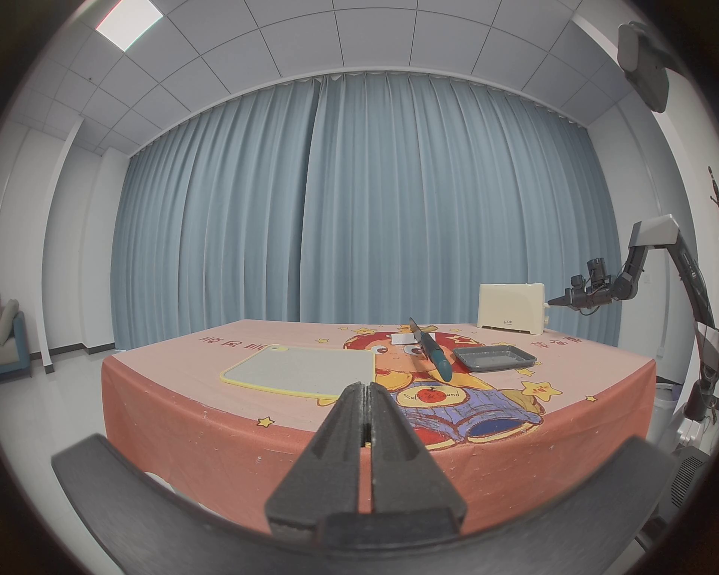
distant one of point 204,210, point 228,406	point 204,210
distance camera to point 215,307	1.29 m
point 203,217 camera range	1.29 m
straight-line distance point 215,307 to point 513,407	1.71 m
depth offset point 513,407 relative to point 220,445	0.03 m
point 242,175 camera distance	1.27 m
